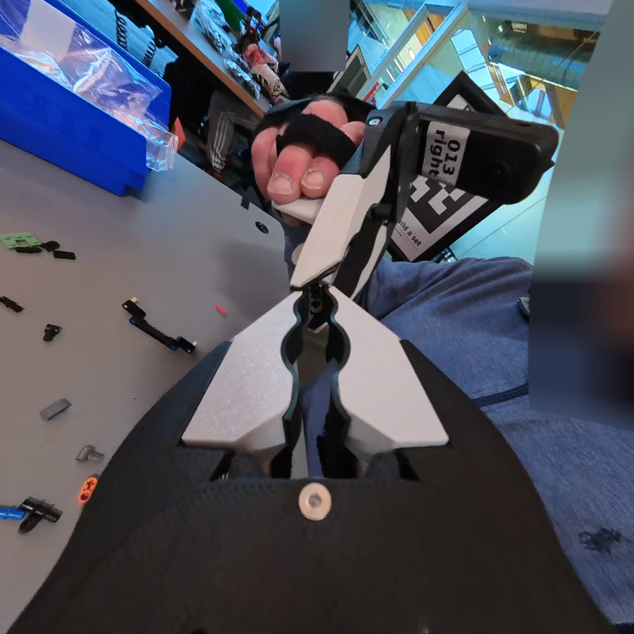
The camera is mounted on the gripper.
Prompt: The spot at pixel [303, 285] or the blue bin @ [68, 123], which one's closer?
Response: the spot at pixel [303, 285]

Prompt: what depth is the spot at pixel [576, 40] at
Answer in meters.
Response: 2.428 meters

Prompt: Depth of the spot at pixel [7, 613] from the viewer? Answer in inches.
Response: 6.0 inches

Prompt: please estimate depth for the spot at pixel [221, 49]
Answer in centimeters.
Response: 132.3 centimeters

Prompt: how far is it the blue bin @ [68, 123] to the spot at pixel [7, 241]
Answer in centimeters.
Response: 15.0 centimeters

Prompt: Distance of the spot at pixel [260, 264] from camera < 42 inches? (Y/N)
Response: Y

